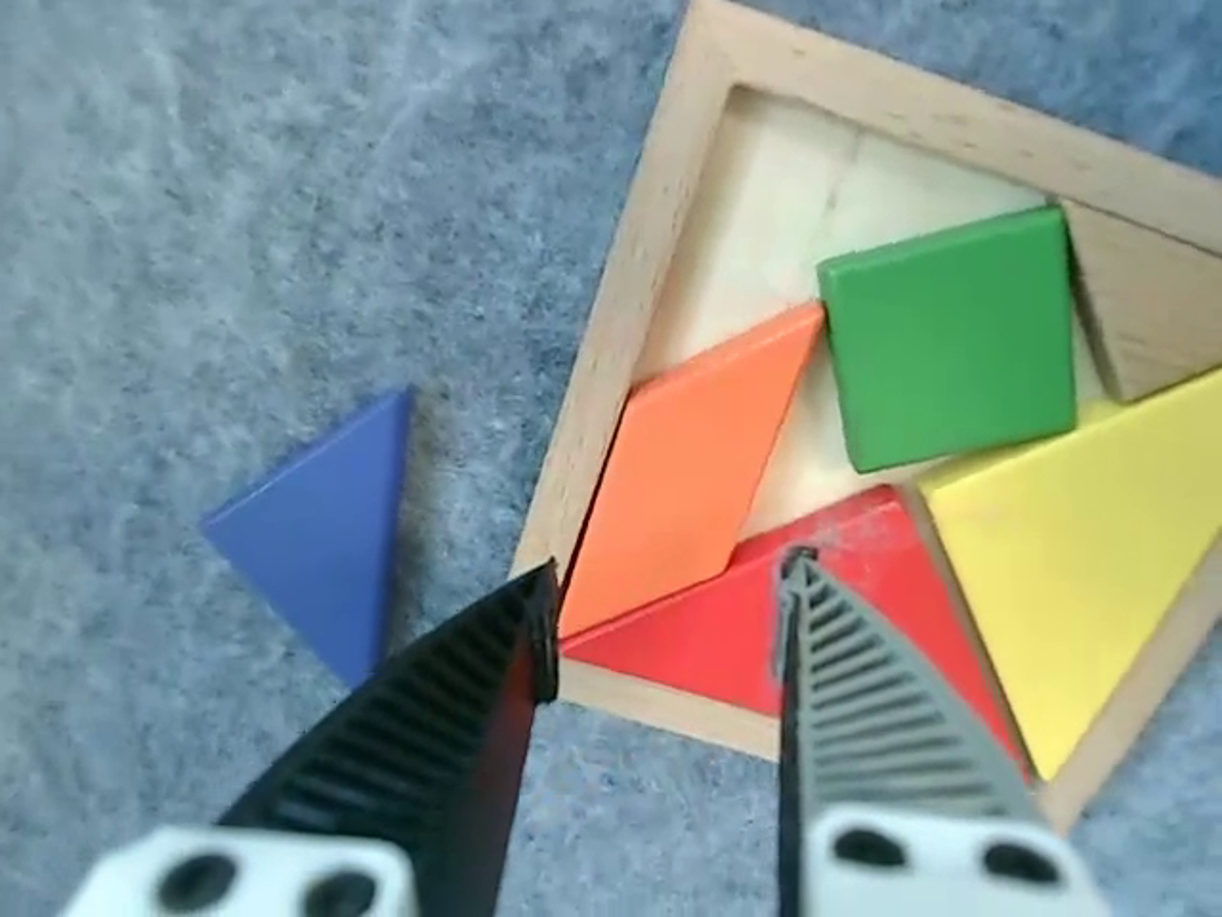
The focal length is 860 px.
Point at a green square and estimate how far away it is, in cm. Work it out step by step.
Pixel: (953, 335)
Edges: (834, 363), (1071, 316)
Span in the image = √((1071 − 834)² + (363 − 316)²) = 242 px
True span ≈ 3.6 cm
Distance from the camera = focal length × true span ÷ span in the image = 860 × 3.6 ÷ 242 = 12.8 cm
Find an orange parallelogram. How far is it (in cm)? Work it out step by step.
Pixel: (688, 469)
Edges: (615, 440), (755, 496)
Span in the image = √((755 − 615)² + (496 − 440)²) = 151 px
True span ≈ 2.5 cm
Distance from the camera = focal length × true span ÷ span in the image = 860 × 2.5 ÷ 151 = 14.2 cm
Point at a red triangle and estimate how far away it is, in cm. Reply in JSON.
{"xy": [884, 562], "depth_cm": 14.8}
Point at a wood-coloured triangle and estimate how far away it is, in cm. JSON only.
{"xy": [1146, 308], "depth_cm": 13.2}
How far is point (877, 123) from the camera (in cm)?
12.4
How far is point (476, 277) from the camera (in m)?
0.144
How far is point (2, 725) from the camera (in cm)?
18.6
